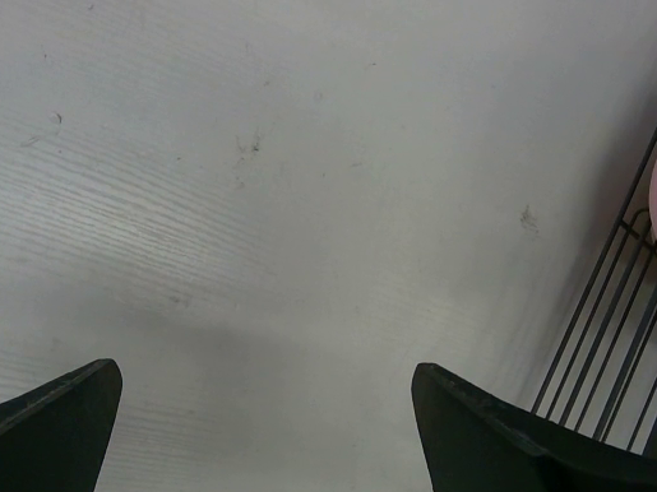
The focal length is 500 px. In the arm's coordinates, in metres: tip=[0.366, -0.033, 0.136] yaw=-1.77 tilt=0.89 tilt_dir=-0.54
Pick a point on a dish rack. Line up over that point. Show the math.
Dish rack: pixel (616, 388)
Where the gripper would land: (189, 334)
Gap right in the image: about 0.314 m
Gap up in the image: about -0.051 m
Image right, in the arm's axes = (cos(yaw), sin(yaw)) = (cos(-1.77), sin(-1.77)) = (-0.198, -0.980)
Image up, in the arm's axes = (-sin(yaw), cos(yaw)) = (0.980, -0.198)
Move = gap right * image right + gap up * image up = 0.314 * (-0.198, -0.980) + (-0.051) * (0.980, -0.198) = (-0.112, -0.298) m
Goal = tip + move = (0.366, -0.033) + (-0.112, -0.298) = (0.254, -0.331) m
Distance to move = sqrt((-0.112)^2 + (-0.298)^2) = 0.318 m
Lined up to begin with (within 0.02 m)? 0.318 >= 0.02, so no
